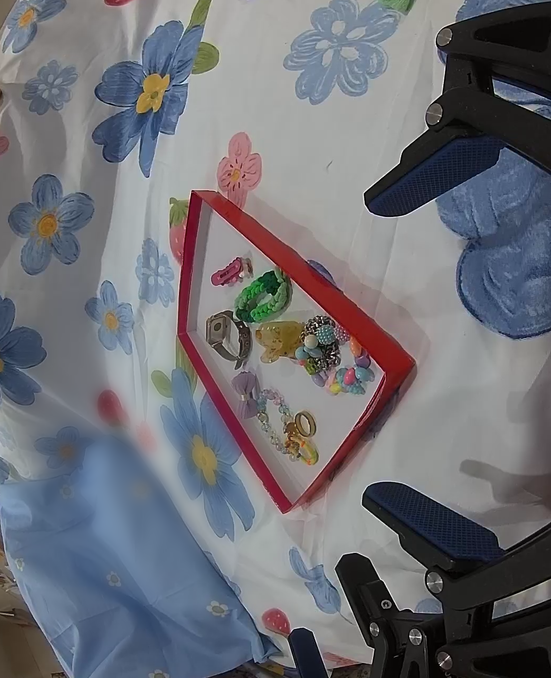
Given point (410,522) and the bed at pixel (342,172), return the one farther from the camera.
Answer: bed at pixel (342,172)
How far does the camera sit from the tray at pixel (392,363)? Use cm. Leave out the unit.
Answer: 16.8
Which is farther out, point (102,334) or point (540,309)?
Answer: point (102,334)
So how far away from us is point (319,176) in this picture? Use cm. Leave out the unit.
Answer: 21.2
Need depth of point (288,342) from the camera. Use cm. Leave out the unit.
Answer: 25.2
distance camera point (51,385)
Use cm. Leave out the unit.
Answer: 58.5
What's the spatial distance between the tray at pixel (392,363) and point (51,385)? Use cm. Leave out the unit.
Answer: 69.9
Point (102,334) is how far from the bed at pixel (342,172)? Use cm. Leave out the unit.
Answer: 57.7
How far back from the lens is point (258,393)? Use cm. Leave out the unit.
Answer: 33.5
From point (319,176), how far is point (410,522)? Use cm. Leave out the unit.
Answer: 21.7
